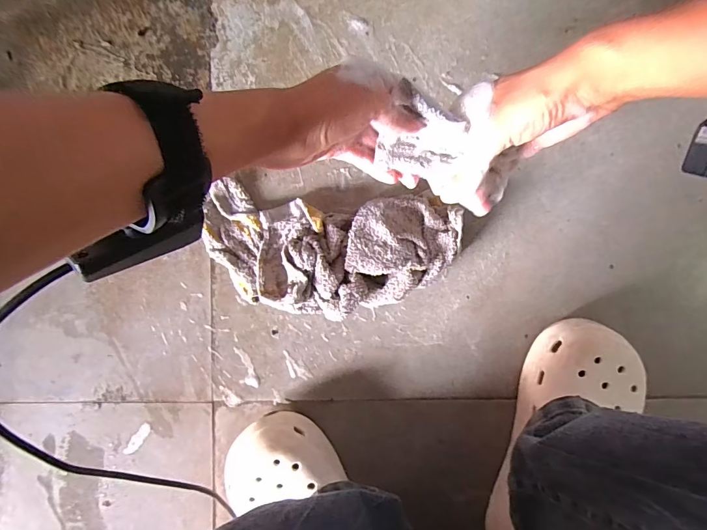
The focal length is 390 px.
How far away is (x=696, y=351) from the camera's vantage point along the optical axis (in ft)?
1.382

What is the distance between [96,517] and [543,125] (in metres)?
0.551

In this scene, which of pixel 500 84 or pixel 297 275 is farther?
pixel 297 275

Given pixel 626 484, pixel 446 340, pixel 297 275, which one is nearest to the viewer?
pixel 626 484

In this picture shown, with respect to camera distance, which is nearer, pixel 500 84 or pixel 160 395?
pixel 500 84

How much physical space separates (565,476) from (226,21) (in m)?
0.509

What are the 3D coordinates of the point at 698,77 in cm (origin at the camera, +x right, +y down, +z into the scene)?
(16.7, -9.1, 18.9)

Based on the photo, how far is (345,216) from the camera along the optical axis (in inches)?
15.68

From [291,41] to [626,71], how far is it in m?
0.305

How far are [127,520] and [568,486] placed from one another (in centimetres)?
43.0

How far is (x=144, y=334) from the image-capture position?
1.349ft

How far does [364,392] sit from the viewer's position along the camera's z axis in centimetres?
42.0

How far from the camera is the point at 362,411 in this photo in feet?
1.380

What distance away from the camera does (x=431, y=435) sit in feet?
1.384

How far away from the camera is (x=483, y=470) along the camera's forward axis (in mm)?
425

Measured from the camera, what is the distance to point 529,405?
0.397m

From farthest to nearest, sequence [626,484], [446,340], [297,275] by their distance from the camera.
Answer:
[446,340] → [297,275] → [626,484]

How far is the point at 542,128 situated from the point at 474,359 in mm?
253

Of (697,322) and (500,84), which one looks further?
(697,322)

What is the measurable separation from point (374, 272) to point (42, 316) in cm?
34.9

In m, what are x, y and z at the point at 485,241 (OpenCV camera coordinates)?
(0.140, -0.024, 0.414)

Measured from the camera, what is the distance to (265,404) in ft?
1.371

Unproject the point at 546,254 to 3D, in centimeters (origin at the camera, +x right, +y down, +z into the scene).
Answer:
(20.5, -1.1, 41.4)
